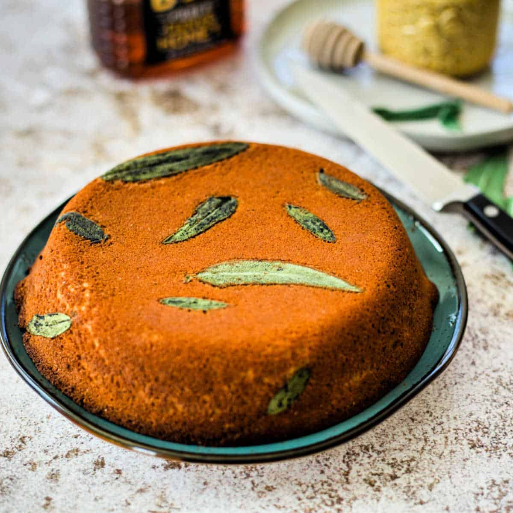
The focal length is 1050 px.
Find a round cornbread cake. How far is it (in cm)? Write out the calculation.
Location: (227, 296)
Endpoints: (18, 299), (436, 293)
Apparent size = sqrt((436 - 18)^2 + (299 - 293)^2) = 418 px
Real size: about 22.0 cm
Depth = focal length * real size / apparent size = 1050 * 22.0 / 418 = 55.3 cm
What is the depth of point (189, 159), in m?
0.63
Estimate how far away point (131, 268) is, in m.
0.56
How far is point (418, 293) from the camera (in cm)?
58.3
